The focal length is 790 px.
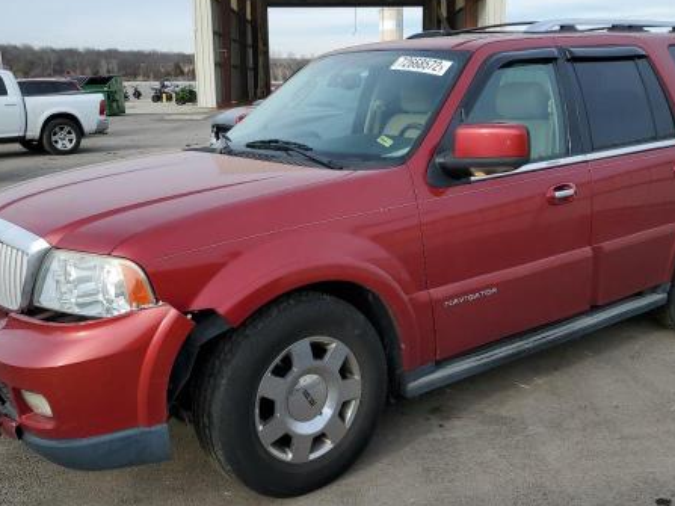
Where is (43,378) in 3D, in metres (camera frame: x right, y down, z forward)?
(-0.98, 0.42, 2.67)

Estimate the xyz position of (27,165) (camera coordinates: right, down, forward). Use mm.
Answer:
(-6004, -1697, 15690)

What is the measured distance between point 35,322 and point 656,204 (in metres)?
3.28

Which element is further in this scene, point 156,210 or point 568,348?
point 568,348

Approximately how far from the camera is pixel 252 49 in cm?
4477

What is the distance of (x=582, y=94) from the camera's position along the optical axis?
4065 millimetres

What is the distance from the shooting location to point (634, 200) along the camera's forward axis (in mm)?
4220

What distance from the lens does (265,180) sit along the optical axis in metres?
3.24

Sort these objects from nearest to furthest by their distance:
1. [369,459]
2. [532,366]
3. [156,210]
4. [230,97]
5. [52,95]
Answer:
[156,210] → [369,459] → [532,366] → [52,95] → [230,97]

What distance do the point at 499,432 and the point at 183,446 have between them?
4.87 ft

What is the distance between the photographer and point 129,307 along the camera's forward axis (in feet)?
8.96

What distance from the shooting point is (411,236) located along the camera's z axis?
3305mm

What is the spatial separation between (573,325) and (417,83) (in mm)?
1506

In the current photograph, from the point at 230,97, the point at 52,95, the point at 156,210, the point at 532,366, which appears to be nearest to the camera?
the point at 156,210

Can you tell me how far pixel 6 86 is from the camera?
54.8 ft

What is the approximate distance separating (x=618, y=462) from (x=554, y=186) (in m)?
1.33

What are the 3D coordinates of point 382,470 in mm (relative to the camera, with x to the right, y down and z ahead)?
(197, 944, 3394)

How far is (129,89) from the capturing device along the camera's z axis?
66734mm

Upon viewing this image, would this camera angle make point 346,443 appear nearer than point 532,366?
Yes

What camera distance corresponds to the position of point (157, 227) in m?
2.82

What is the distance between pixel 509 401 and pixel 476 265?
921 millimetres

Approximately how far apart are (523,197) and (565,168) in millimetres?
373

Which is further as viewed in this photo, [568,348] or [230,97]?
[230,97]
